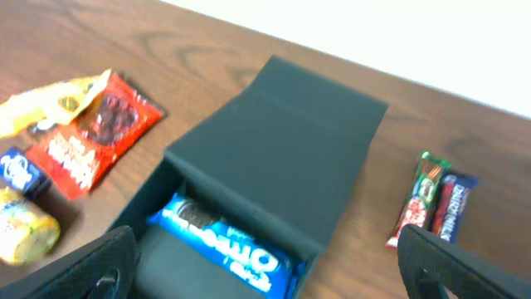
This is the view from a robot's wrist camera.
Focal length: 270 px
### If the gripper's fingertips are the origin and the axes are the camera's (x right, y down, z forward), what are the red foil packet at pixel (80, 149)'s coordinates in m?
-0.253, -0.032, 0.275

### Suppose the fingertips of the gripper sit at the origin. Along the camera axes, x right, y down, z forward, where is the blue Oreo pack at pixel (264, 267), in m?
0.002, 0.092, 0.192

